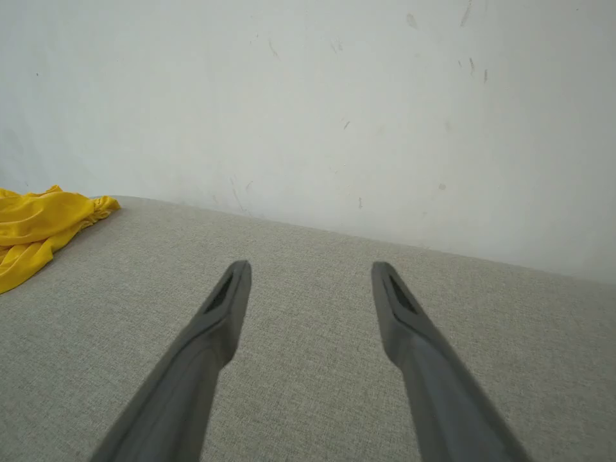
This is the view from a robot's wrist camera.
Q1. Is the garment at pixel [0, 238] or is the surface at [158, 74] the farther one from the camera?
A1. surface at [158, 74]

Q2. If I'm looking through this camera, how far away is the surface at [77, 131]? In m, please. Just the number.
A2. 0.761

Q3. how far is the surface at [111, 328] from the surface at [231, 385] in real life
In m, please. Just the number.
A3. 0.130

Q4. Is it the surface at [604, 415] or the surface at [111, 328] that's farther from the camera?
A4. surface at [111, 328]

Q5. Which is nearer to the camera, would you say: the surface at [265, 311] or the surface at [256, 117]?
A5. surface at [265, 311]

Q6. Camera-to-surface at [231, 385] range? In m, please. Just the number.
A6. 0.226

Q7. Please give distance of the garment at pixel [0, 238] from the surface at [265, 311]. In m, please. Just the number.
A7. 0.331

